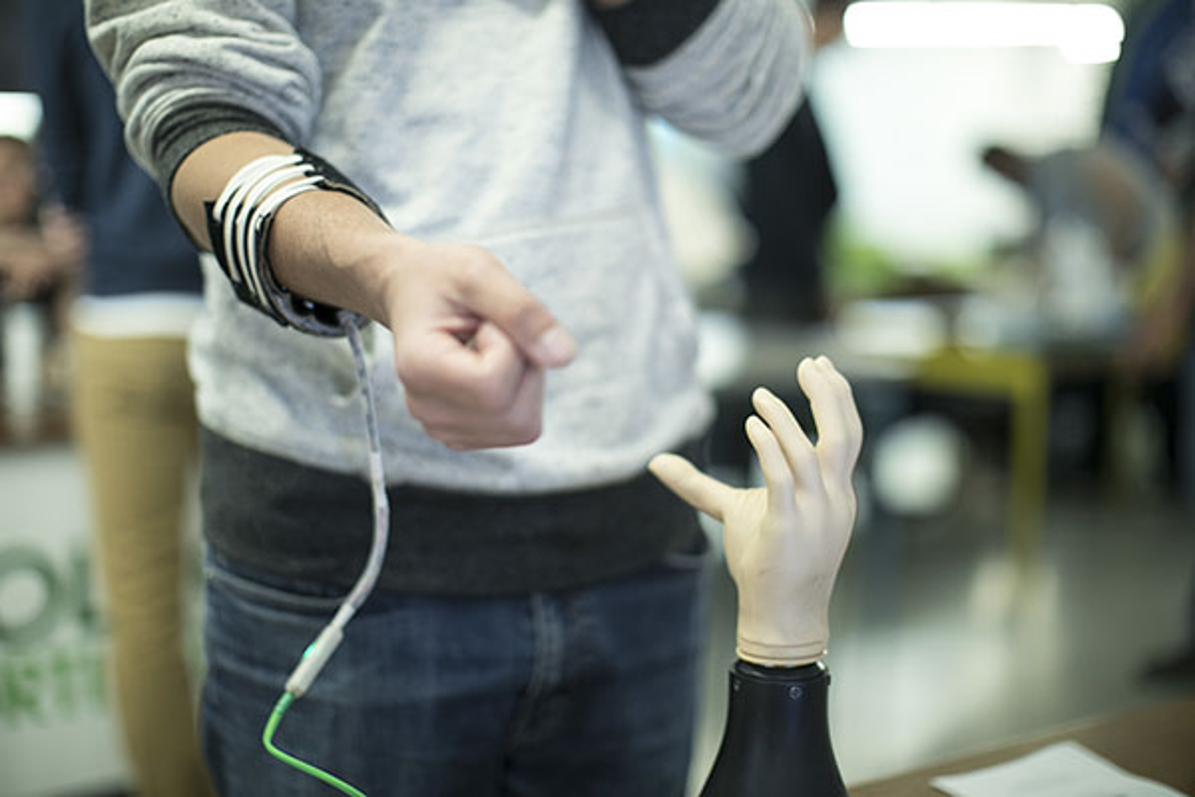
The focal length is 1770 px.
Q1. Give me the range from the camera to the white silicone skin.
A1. About 102.6 cm

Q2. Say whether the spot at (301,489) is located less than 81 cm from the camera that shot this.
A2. No

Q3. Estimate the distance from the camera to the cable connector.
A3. About 111.2 cm

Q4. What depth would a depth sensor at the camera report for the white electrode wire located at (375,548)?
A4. About 111.1 cm

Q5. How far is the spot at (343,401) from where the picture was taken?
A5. About 122.6 cm

